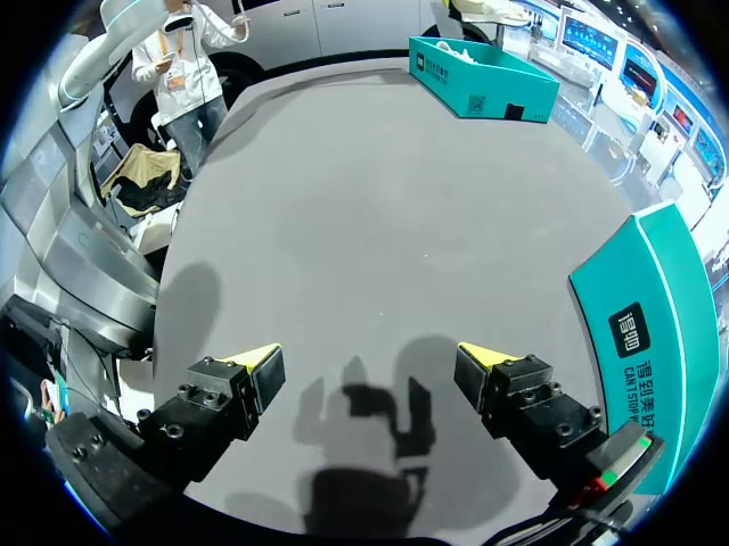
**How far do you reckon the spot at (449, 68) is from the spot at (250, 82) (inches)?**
94.2

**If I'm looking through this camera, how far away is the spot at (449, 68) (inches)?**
15.3

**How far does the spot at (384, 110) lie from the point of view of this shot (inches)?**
18.4

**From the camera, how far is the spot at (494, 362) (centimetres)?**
8.0

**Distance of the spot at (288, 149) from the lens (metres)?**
0.420

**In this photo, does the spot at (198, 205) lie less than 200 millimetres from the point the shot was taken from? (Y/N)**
N

